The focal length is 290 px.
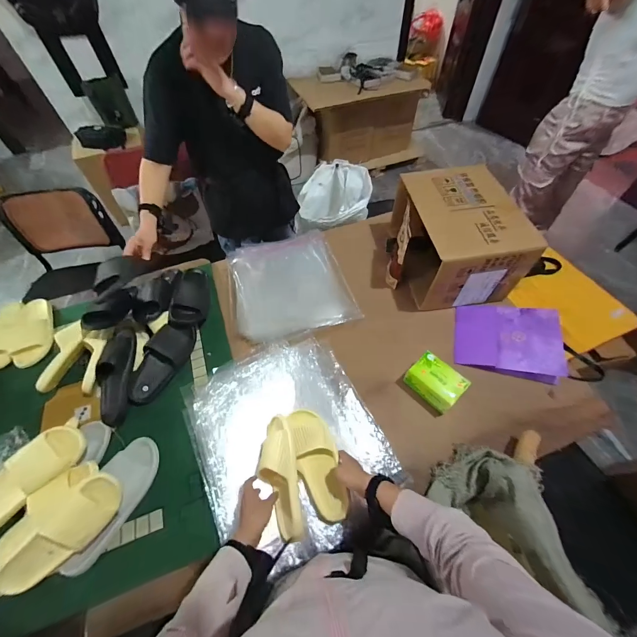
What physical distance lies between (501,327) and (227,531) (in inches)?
33.78

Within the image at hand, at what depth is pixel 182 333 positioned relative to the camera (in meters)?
0.83

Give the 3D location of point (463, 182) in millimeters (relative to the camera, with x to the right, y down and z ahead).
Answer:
(436, -411, 881)

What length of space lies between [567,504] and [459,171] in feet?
3.57

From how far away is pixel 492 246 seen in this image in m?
0.74

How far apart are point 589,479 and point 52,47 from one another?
9.875 feet

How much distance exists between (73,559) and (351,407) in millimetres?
648

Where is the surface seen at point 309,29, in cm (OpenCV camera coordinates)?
(-5.8, -180.3, 182.0)

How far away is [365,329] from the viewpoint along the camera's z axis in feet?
3.50

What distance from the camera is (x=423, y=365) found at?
0.74 m

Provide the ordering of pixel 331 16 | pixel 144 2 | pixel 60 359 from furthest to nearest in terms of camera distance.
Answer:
pixel 331 16 → pixel 144 2 → pixel 60 359

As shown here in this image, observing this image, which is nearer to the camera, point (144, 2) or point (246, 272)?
point (246, 272)

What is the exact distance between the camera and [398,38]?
1880 mm

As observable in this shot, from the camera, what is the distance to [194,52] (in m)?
0.66

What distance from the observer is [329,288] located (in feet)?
3.06

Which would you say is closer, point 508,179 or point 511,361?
point 511,361

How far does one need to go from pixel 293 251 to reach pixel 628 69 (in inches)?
51.84

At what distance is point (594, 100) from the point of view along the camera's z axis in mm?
1108

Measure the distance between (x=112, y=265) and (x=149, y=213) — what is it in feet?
0.60

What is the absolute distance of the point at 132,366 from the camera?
0.79 metres

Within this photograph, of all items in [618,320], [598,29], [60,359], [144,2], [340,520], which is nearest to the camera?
[340,520]

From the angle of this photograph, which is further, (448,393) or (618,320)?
(618,320)

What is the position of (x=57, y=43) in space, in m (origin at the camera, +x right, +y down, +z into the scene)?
(-1.394, -1.469, 1.559)
